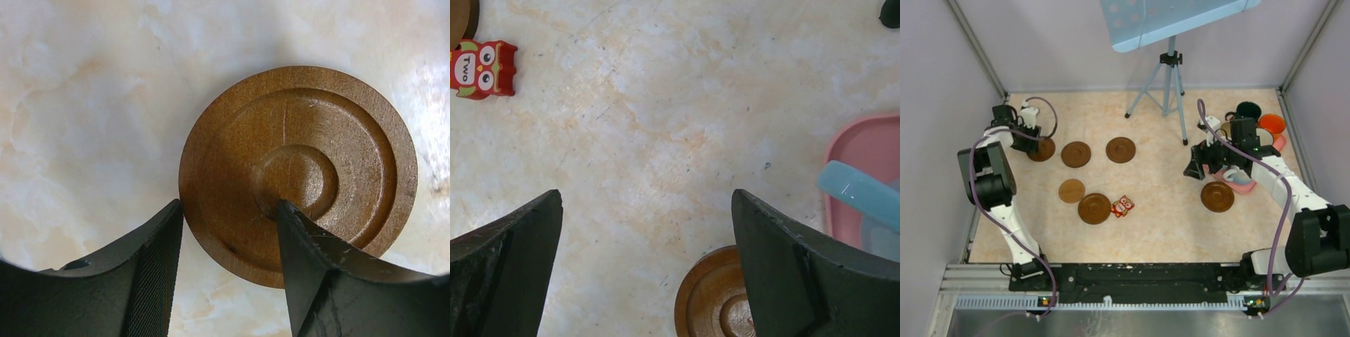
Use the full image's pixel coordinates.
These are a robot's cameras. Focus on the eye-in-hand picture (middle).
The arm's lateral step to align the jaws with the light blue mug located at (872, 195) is 3.7 in to the right.
